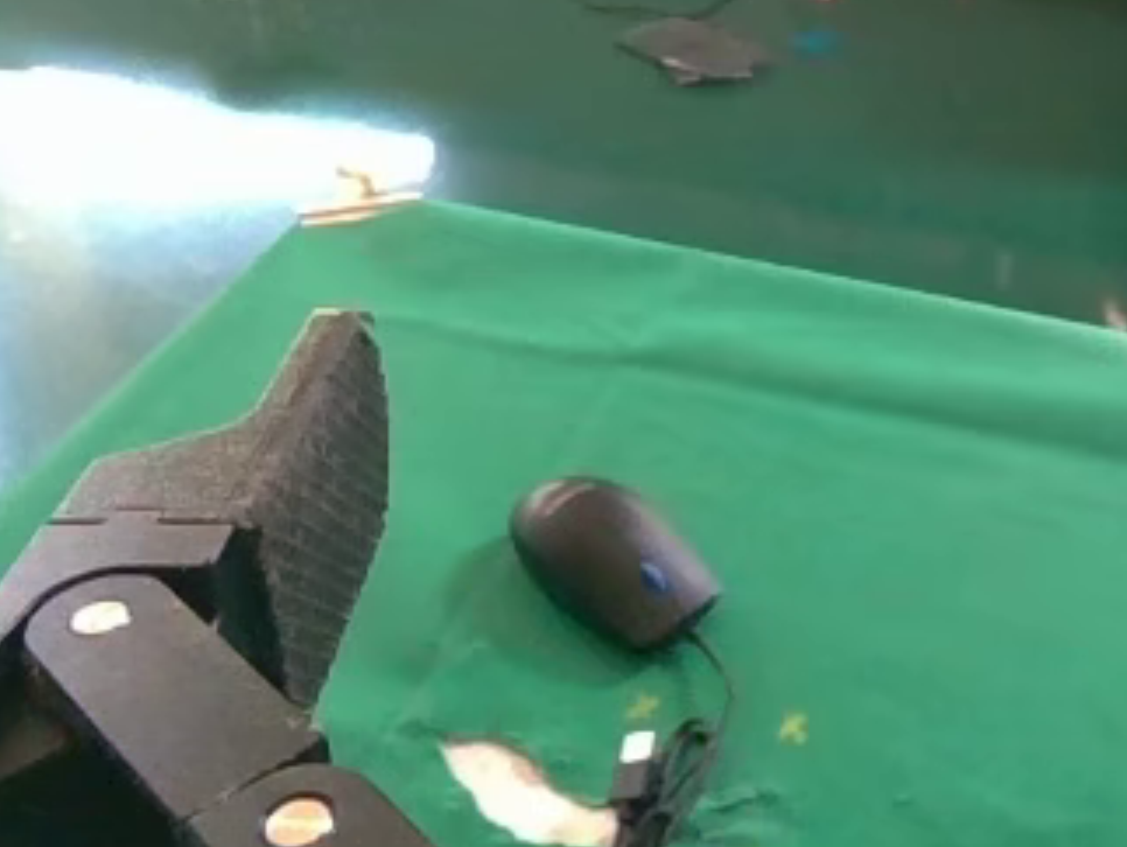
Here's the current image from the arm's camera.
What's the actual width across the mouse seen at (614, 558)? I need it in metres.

roughly 0.059 metres

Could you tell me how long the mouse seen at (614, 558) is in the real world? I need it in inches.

roughly 3.7 inches

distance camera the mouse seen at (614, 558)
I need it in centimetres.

roughly 65.8 centimetres

